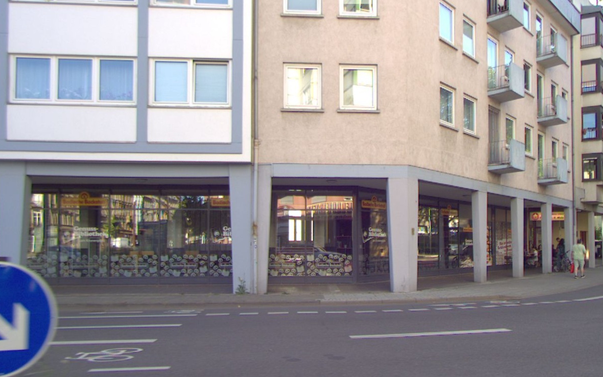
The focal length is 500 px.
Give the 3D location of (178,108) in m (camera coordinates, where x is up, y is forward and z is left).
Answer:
(2.20, 14.73, 3.52)

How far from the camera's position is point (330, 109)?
600 inches

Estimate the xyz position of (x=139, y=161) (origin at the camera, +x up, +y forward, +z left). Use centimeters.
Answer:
(74, 1507, 477)

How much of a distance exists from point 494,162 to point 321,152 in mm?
7954

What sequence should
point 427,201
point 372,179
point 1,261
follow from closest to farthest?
point 1,261, point 372,179, point 427,201

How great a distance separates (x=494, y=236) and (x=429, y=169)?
41.4 ft

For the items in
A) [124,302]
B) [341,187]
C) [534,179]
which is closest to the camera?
[124,302]

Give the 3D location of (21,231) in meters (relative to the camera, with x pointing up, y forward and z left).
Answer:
(-1.22, 15.10, 8.21)

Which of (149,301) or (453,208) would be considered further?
(453,208)

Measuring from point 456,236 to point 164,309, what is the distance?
16.5 m

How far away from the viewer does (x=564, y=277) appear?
60.3 ft

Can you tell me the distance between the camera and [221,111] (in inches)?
581

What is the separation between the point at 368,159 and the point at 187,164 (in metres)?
5.39

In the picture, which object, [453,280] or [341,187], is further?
[341,187]

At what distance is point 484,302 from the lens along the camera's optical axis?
10863 millimetres

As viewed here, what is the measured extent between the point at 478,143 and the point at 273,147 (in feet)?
28.1

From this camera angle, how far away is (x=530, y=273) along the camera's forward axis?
63.8 ft

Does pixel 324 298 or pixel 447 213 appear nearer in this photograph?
pixel 324 298

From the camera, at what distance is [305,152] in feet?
49.5

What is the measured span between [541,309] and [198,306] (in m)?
7.16

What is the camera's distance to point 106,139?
14553 mm

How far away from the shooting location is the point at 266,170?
49.4 feet

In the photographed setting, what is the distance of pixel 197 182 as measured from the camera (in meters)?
19.3
